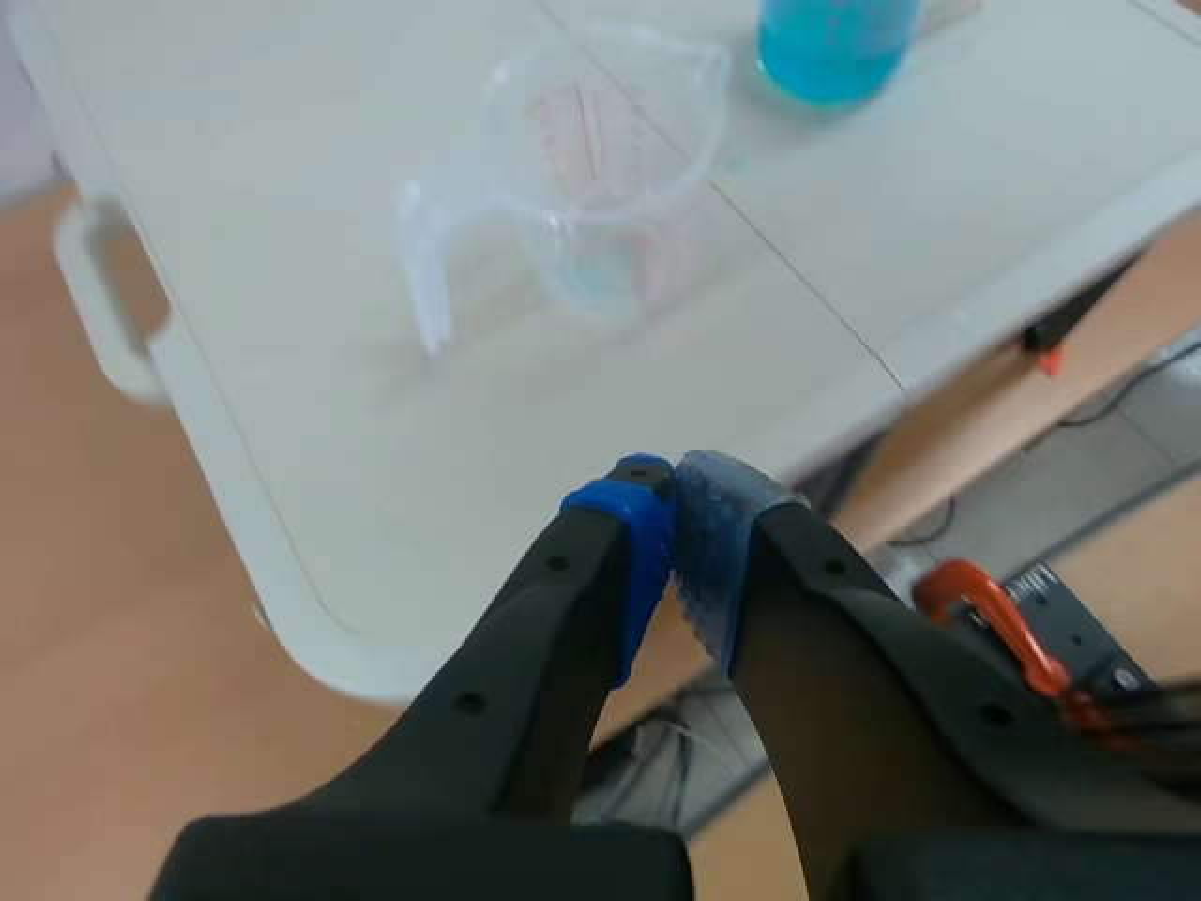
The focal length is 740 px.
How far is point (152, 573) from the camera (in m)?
0.541
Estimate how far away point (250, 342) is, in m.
0.342
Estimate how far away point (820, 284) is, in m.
0.334
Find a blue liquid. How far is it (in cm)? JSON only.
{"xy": [828, 51], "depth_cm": 34.8}
